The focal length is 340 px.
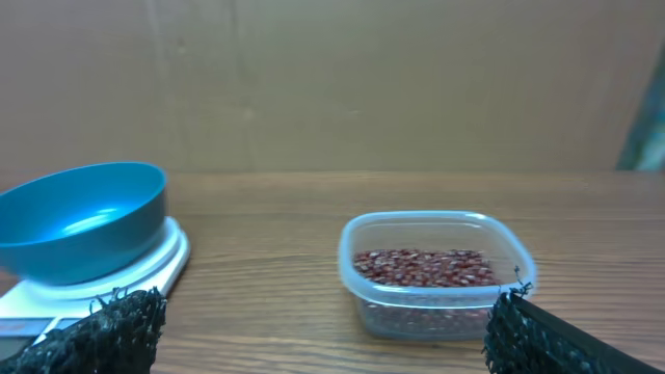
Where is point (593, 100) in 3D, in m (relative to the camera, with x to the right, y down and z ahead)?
(0.430, -0.139, 0.545)

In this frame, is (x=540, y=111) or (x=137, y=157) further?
(x=137, y=157)

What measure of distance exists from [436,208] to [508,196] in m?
0.12

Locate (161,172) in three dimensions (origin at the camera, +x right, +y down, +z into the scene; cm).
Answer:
(-18.8, -1.4, 37.5)

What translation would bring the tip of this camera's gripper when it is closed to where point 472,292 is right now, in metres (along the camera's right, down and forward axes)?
(0.104, 0.043, 0.151)

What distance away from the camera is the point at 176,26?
543mm

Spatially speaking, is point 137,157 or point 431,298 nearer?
point 431,298

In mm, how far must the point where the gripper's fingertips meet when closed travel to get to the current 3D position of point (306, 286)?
274

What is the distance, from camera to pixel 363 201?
522 mm

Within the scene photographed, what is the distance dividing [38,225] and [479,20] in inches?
25.19

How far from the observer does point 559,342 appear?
70 mm

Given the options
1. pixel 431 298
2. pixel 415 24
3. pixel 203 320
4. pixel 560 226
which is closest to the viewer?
pixel 431 298

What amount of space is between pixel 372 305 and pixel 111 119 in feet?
1.96

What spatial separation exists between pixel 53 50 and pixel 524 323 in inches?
29.82

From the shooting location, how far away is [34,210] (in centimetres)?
36.7

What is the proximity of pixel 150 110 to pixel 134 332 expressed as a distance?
2.016ft

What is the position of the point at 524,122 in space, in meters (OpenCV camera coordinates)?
(0.330, -0.108, 0.570)

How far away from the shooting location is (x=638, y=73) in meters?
0.52

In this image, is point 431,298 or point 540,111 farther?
point 540,111

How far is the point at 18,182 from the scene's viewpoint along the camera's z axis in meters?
0.62

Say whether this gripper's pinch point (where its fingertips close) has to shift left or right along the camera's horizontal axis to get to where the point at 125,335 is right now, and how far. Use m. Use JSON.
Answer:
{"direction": "left", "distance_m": 0.047}

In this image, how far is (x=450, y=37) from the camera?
52.5 centimetres

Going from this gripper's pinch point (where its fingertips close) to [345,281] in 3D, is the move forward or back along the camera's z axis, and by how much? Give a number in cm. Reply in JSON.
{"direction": "forward", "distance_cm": 17.4}

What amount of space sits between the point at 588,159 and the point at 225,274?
2.053 feet

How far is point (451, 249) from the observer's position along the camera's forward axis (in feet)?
1.15

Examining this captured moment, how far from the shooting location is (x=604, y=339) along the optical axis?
288mm

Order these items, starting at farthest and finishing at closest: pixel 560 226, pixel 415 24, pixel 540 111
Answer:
1. pixel 540 111
2. pixel 415 24
3. pixel 560 226
